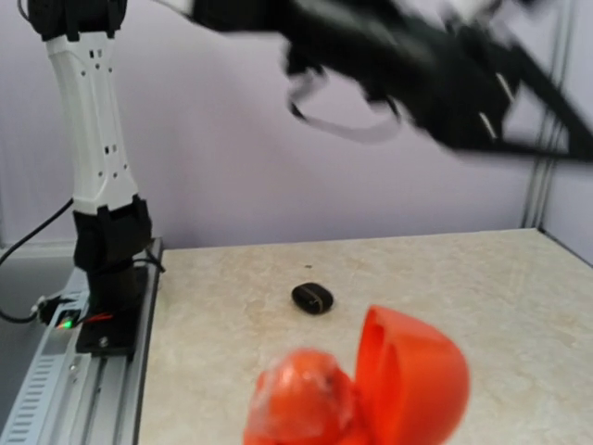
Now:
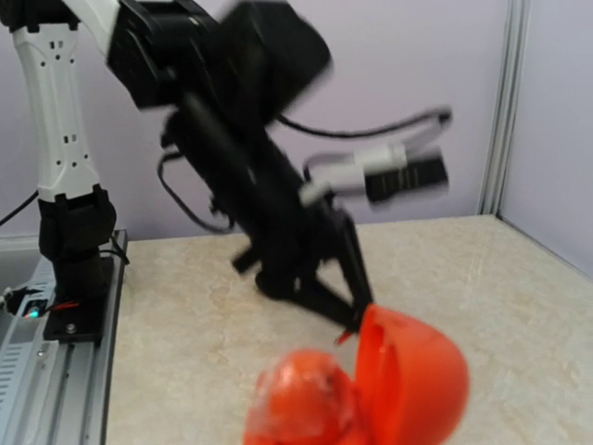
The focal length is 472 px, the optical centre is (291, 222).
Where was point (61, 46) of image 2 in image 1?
[100, 55]
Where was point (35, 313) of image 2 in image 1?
[68, 324]
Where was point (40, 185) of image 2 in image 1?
[78, 197]
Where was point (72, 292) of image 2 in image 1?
[106, 303]
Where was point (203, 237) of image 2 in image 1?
[239, 247]
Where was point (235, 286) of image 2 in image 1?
[271, 299]
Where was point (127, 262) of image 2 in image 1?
[162, 270]
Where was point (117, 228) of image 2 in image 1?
[153, 236]
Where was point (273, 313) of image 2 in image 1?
[310, 330]
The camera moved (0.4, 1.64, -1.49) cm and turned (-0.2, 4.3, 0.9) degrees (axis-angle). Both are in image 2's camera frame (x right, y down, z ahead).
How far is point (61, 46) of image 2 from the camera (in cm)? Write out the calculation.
Same point in image 1: (100, 55)
Lens distortion: too large to triangulate
Estimated depth: about 46.6 cm
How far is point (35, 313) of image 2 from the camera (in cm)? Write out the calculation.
Same point in image 1: (68, 324)
Lens distortion: too large to triangulate
Estimated depth: about 55.1 cm
